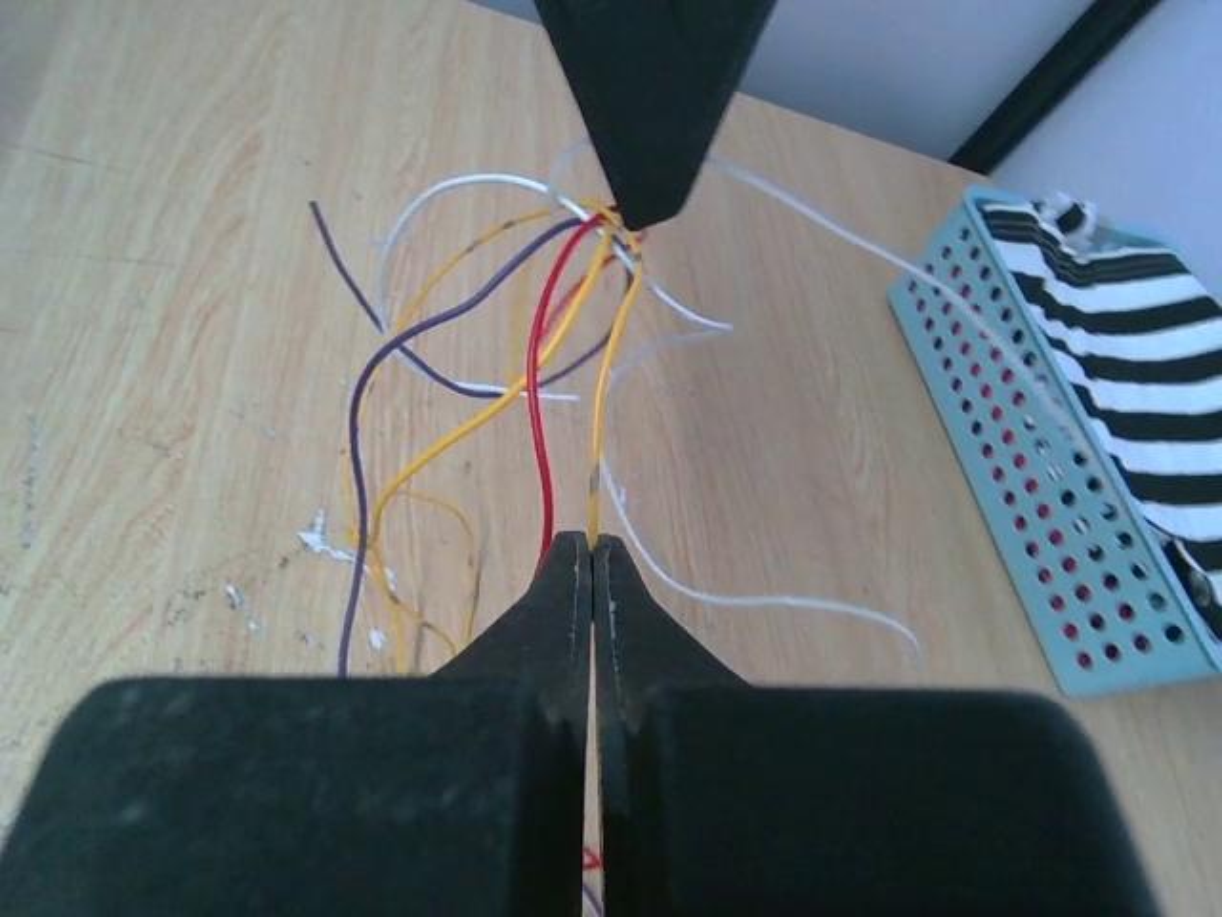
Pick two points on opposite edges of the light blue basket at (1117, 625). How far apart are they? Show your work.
Actual size ≈ 27.2 cm
Opposite edges: (944, 224), (1148, 685)
Apparent size = √((1148 - 944)² + (685 - 224)²) = 504 px
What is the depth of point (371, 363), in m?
0.319
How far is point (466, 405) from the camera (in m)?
0.333
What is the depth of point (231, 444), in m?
0.284
